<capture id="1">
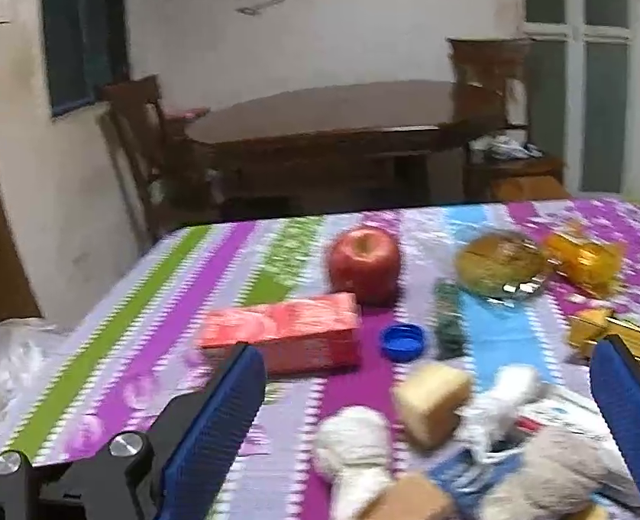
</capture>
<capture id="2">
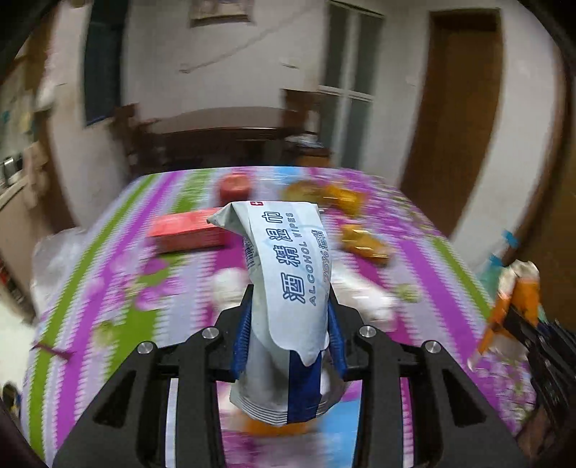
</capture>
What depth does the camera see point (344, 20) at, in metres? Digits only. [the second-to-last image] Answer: 2.10
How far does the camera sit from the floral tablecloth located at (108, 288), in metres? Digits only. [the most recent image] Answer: 0.23
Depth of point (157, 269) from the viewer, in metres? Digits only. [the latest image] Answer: 0.28
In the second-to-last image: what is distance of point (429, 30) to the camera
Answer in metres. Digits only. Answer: 2.06
